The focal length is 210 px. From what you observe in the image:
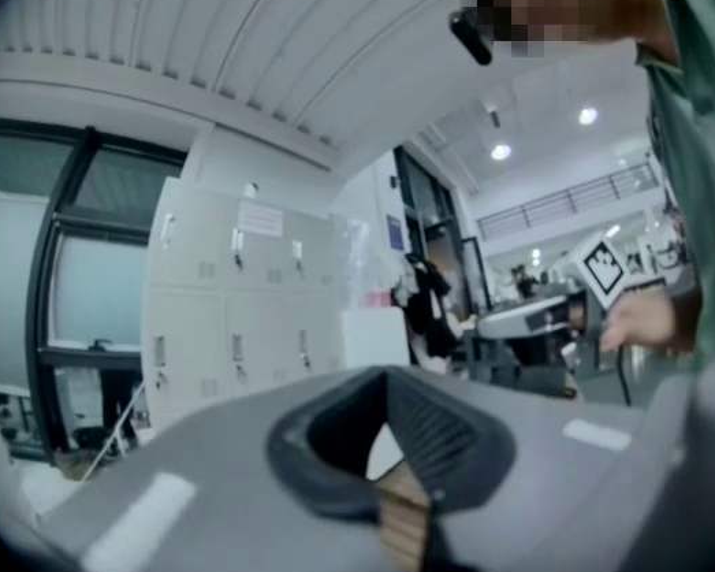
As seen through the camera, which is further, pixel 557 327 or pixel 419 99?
pixel 419 99

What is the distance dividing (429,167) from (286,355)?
5.331 meters

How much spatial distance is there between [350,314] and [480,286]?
3737 millimetres

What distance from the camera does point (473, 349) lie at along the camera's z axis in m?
1.562

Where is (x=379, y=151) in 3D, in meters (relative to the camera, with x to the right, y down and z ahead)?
(0.171, -1.184, 1.576)

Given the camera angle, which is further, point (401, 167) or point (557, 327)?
point (401, 167)

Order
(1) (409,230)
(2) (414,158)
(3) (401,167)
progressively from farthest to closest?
1. (2) (414,158)
2. (3) (401,167)
3. (1) (409,230)

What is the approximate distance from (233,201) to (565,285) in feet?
3.665

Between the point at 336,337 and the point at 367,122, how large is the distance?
1773mm

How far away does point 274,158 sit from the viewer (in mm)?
1485

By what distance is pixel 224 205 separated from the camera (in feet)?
2.646

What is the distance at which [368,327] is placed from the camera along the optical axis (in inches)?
47.23

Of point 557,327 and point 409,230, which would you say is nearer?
point 557,327

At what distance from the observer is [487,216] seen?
565.8 centimetres

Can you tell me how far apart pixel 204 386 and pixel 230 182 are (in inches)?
49.77

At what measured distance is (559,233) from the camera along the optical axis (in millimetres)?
4127

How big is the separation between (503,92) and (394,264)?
4.613 m

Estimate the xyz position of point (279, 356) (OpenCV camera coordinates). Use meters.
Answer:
(-0.343, 0.310, 0.874)

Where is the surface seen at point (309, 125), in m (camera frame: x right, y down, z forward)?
(-0.465, -1.416, 1.516)

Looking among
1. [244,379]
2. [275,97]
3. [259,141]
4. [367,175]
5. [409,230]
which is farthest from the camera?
[409,230]

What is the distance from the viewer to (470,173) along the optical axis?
515.9 centimetres

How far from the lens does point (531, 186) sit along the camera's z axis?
4.519 m

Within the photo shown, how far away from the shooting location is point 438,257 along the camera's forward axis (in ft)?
10.931
